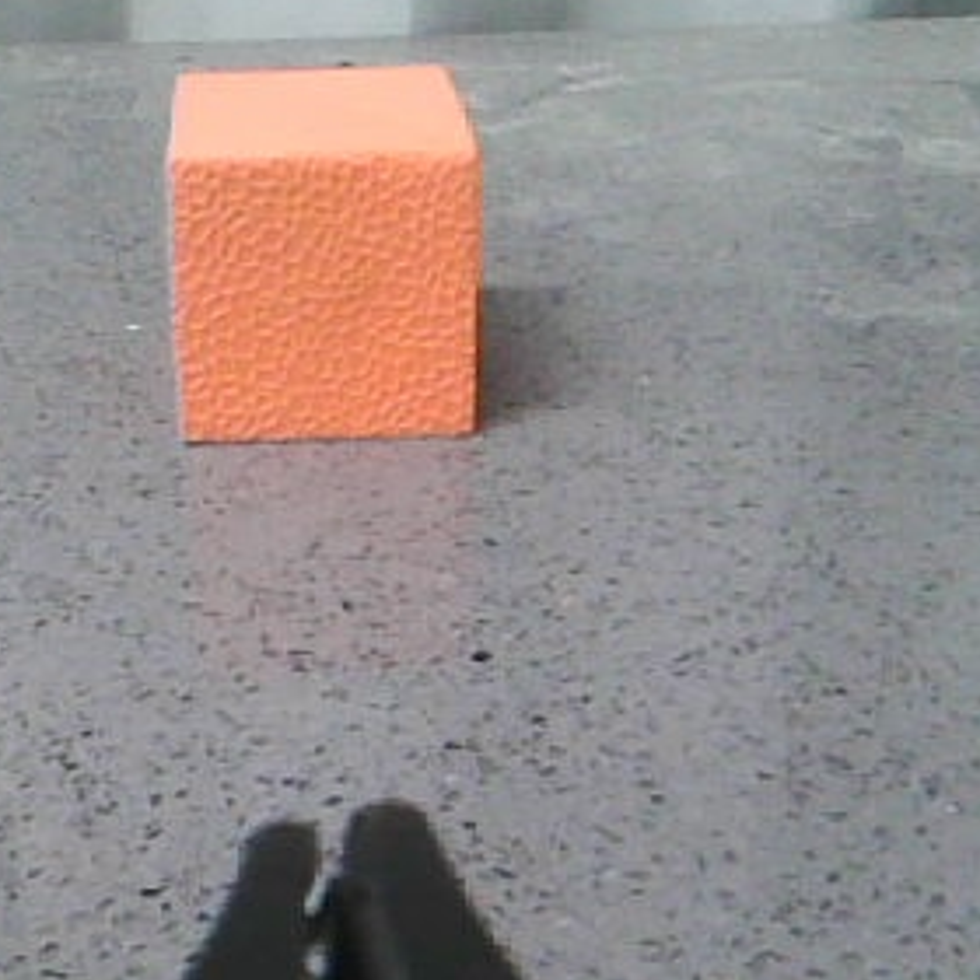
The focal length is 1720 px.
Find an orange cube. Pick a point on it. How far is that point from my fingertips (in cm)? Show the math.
Where the fingertips would meet: pixel (376, 947), depth: about 11.7 cm
Orange cube: pixel (327, 257), depth: about 33.0 cm
Ahead = object depth - fingertip depth = 33.0 - 11.7 = 21.3 cm
Right of the fingertips: about -0.4 cm
Down from the fingertips: about -7.4 cm
Straight-line distance = sqrt(ahead^2 + right^2 + down^2) = sqrt(21.3^2 + (-0.4)^2 + (-7.4)^2) = 22.6 cm
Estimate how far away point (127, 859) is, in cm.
23.7
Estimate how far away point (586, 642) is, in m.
0.282
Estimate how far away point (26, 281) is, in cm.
43.1
